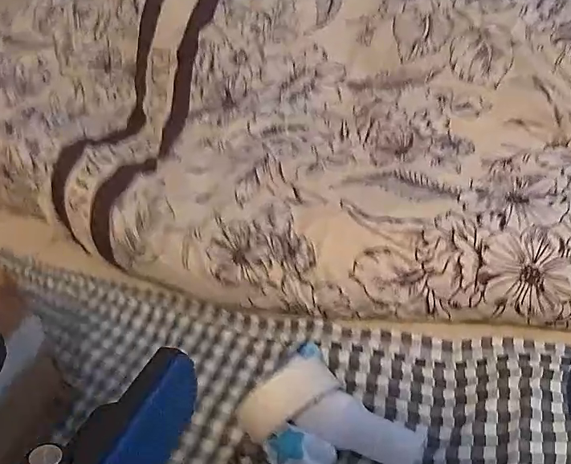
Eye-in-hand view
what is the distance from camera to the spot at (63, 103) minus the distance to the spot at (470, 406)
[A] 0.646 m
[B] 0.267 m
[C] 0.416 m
[C]
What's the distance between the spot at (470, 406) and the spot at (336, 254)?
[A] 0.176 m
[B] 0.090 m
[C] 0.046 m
[A]
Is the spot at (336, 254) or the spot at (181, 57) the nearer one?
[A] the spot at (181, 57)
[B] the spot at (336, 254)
[B]
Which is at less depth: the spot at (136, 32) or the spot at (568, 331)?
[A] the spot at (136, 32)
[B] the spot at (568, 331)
[B]
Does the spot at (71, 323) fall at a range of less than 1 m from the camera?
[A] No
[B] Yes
[B]
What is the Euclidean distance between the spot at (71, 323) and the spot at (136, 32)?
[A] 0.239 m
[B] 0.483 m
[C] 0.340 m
[B]
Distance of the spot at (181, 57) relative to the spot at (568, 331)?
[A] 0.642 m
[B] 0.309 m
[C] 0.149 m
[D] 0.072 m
[A]
